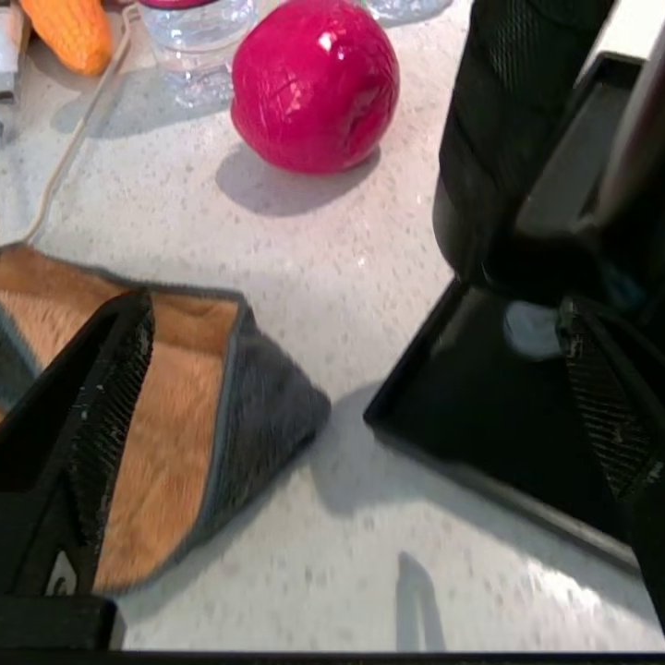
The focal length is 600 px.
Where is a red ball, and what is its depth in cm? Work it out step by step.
Pixel: (313, 83)
Endpoints: (232, 87), (399, 87)
Apparent span = 399 - 232 = 167 px
Real span ≈ 7.7 cm
Depth = focal length × real span / apparent span = 600 × 7.7 / 167 = 27.7 cm
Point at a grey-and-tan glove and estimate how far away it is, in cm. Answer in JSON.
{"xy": [177, 416], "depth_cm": 20.5}
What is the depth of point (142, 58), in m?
0.39
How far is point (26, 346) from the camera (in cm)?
22.6
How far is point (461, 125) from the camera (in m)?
0.14
